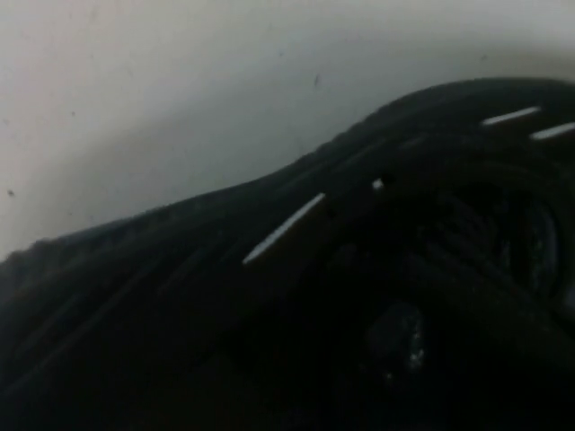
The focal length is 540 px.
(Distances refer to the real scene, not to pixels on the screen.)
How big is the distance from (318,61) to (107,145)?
0.076m

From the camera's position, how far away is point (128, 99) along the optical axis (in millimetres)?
178

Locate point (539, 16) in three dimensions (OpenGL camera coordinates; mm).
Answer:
(91, 72, -191)

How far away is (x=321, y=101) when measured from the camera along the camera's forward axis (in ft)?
0.612

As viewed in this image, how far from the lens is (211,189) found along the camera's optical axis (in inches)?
7.33

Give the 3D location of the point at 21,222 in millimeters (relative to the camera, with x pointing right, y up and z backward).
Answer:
(-85, 0, -179)

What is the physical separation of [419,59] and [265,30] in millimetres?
54

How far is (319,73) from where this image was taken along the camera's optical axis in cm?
18.5

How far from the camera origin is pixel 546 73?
193mm

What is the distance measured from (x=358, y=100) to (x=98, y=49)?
0.287 feet

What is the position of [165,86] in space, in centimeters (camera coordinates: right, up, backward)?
(-3.8, 4.5, -18.0)

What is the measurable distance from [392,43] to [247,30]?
5.0 cm

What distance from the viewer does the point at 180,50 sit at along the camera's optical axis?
0.586 ft

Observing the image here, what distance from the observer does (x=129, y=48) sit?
0.176 metres

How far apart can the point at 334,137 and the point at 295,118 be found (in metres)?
0.015

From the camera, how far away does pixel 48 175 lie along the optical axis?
178mm

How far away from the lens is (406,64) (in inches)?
7.40
